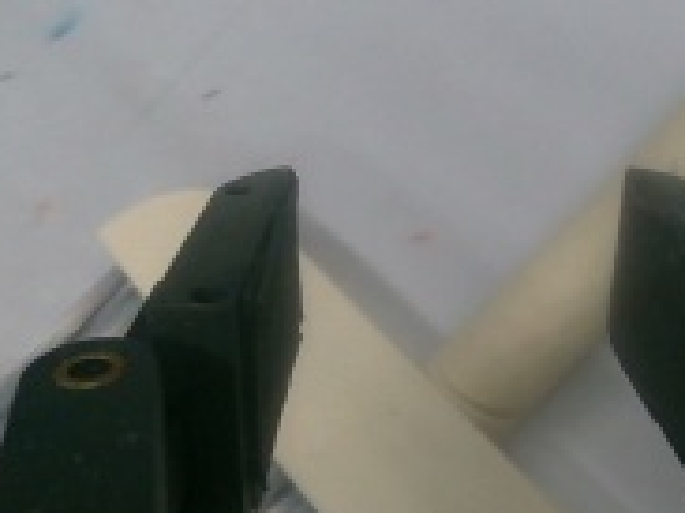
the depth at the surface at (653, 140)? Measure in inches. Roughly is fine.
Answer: Approximately 7 in.
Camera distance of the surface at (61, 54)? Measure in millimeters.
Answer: Depth: 235 mm.
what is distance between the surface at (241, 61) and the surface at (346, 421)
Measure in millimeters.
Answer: About 107 mm.
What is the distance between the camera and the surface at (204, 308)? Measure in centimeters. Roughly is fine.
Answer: Approximately 7 cm.
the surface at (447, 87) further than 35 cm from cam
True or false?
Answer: False.
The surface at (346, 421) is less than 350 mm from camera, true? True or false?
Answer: True.
